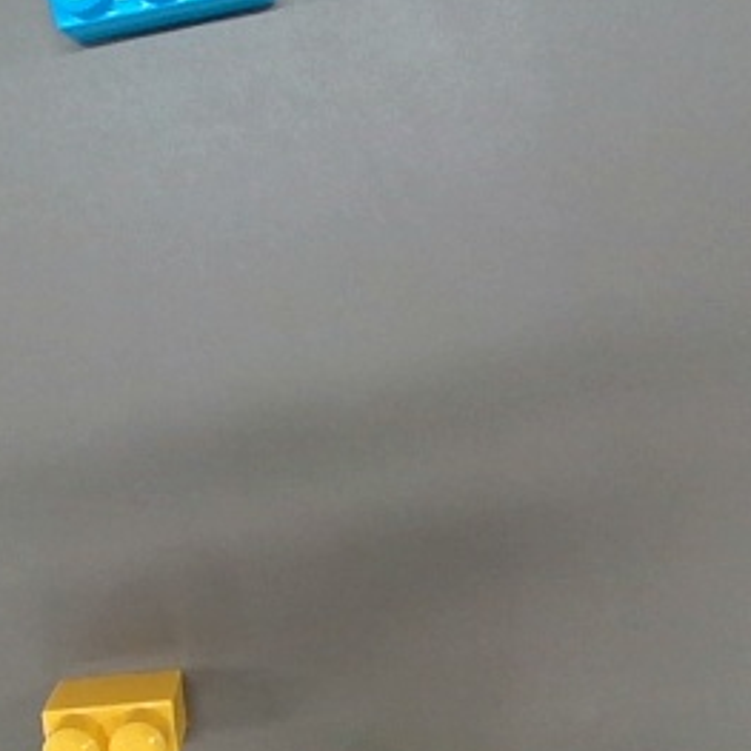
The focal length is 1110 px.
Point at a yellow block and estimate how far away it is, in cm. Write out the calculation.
Pixel: (101, 721)
Edges: (44, 732), (187, 721)
Size in the image = sqrt((187 - 44)**2 + (732 - 721)**2) = 143 px
Actual size ~ 6.6 cm
Distance = focal length * actual size / size in the image = 1110 * 6.6 / 143 = 51.2 cm
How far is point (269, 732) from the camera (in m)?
0.57
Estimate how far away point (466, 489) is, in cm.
55.2
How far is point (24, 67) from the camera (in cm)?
50.9
